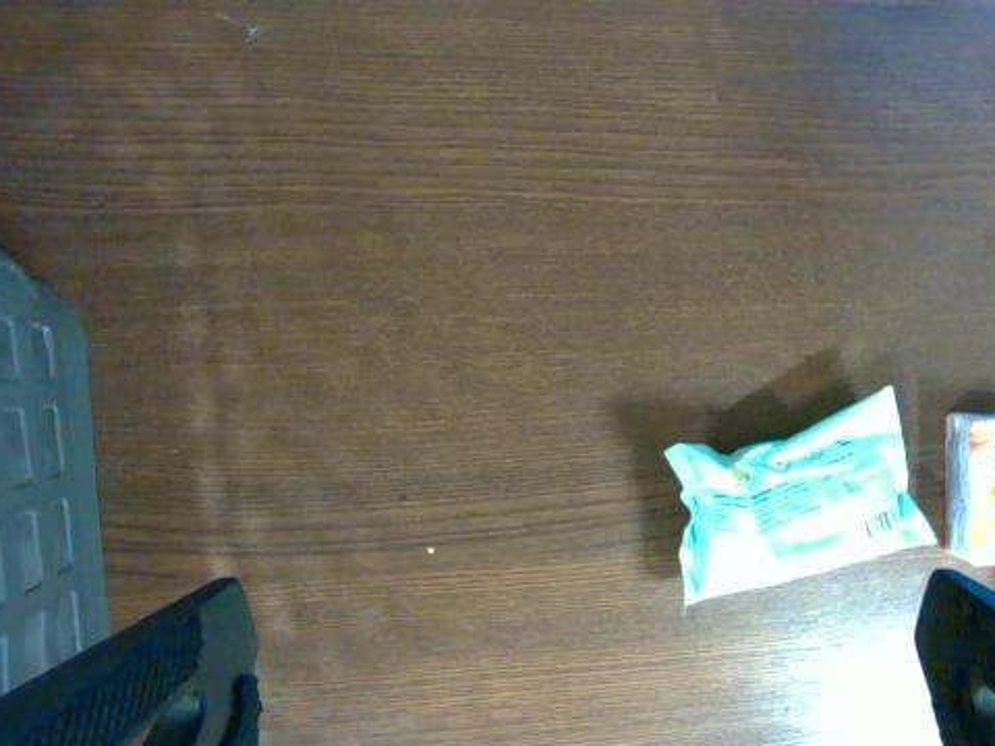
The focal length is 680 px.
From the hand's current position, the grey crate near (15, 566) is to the left.
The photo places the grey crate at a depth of 9.1 inches.
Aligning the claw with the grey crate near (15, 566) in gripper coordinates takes 7.8 inches left and 3.5 inches down.
